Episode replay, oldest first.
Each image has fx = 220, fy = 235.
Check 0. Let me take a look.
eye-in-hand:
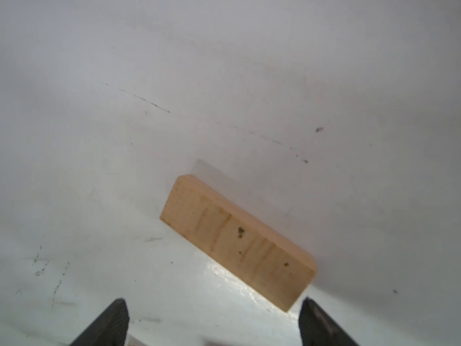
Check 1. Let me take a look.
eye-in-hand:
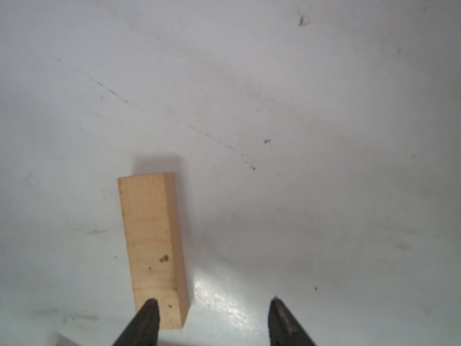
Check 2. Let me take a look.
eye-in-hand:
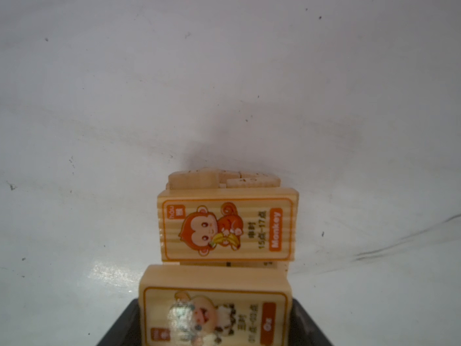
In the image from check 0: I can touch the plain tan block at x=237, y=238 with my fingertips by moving 0.01 m to the right, 0.02 m up and 0.02 m forward.
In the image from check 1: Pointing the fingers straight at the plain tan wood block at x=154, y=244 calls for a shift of 0.03 m to the left and 0.01 m up.
